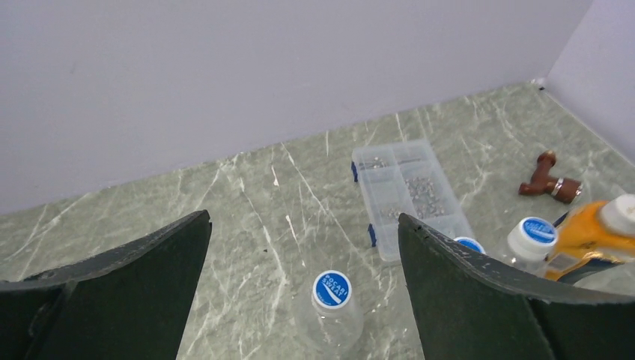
- The gripper needs to line up with the white cap at [618, 210]; what side-to-side move does that take?
- Roughly 26.1 cm right.
- What forward advance puts the fingertips level with the white cap at [618, 210]?
- Looks like 7.4 cm.
- Would the gripper have to move left or right to meet the orange bottle?
- The answer is right.
- How far must I push the gripper forward so the fingertips line up with the orange bottle?
- 7.0 cm forward.
